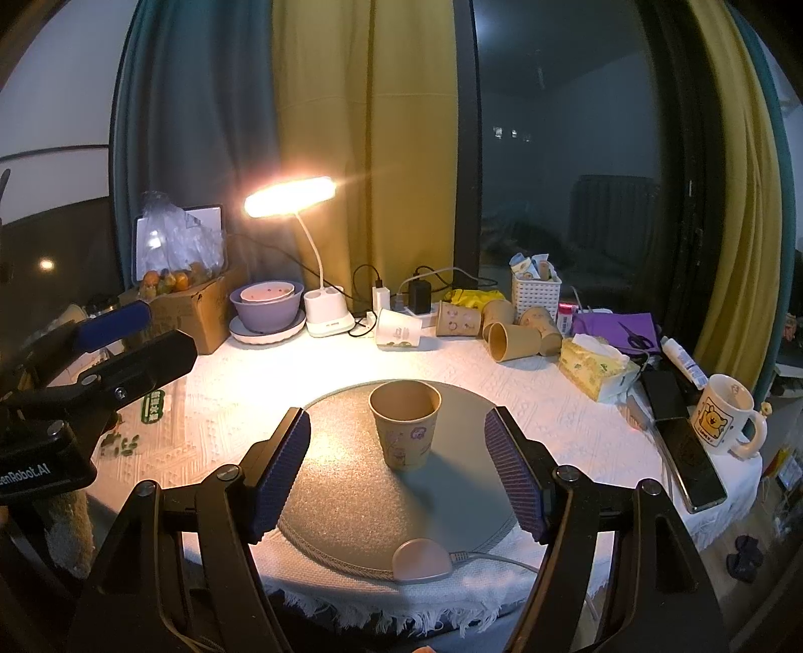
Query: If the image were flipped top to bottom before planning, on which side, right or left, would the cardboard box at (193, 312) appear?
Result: left
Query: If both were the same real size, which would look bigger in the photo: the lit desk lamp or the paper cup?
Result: the paper cup
